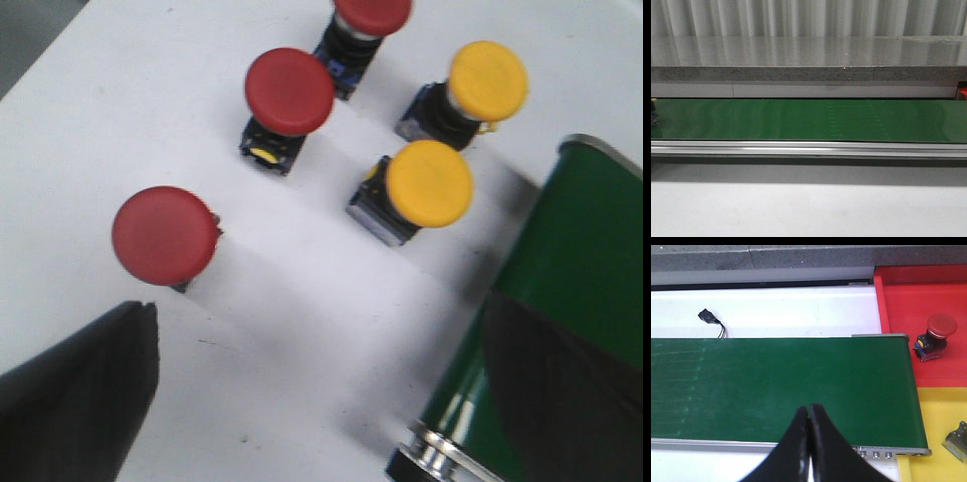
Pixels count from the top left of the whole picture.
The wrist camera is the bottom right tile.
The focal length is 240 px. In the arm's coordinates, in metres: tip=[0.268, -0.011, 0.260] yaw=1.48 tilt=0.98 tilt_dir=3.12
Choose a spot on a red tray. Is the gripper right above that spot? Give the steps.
Red tray: at (902, 300)
Going straight down, the gripper lands at: (830, 480)
Gap right in the picture ≈ 0.155 m
Gap up in the picture ≈ 0.300 m
Picture right, in the arm's axes = (cos(yaw), sin(yaw)) = (cos(1.48), sin(1.48)) = (0.091, 0.996)
Picture up, in the arm's axes = (-sin(yaw), cos(yaw)) = (-0.996, 0.091)
Move = gap right × picture right + gap up × picture up = 0.155 × (0.091, 0.996) + 0.300 × (-0.996, 0.091) = (-0.285, 0.182) m
Goal = tip + move = (0.268, -0.011) + (-0.285, 0.182) = (-0.017, 0.171) m
Length of the move = √((-0.285)² + 0.182²) = 0.338 m
Lined up (within 0.02 m)? 0.338 ≥ 0.02, so no
